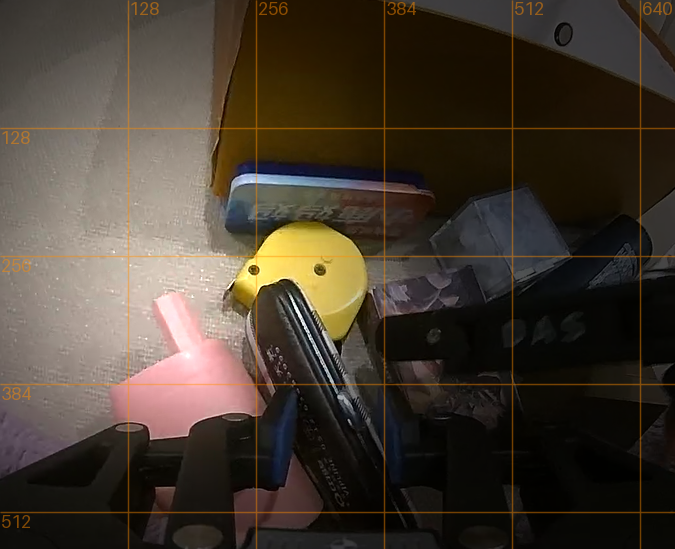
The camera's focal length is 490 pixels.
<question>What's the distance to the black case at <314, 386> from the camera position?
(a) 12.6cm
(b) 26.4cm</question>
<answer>a</answer>
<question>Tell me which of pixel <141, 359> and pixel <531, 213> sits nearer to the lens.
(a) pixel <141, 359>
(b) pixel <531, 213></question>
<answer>a</answer>
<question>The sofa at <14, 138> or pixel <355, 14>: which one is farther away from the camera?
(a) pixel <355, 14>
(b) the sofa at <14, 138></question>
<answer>b</answer>
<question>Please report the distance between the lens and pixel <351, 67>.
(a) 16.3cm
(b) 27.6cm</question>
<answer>a</answer>
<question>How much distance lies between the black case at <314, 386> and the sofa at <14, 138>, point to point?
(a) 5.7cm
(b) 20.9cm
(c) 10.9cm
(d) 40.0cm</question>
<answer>b</answer>
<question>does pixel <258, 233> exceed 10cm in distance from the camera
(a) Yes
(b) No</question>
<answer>a</answer>
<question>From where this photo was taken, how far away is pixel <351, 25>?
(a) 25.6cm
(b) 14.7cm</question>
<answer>b</answer>
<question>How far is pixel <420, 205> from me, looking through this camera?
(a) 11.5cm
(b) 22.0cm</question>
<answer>b</answer>
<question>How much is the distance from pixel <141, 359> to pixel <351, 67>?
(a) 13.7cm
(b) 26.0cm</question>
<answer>a</answer>
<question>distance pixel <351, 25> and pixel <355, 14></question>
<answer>0.4cm.</answer>
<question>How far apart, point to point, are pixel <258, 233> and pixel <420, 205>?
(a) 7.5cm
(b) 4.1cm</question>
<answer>a</answer>
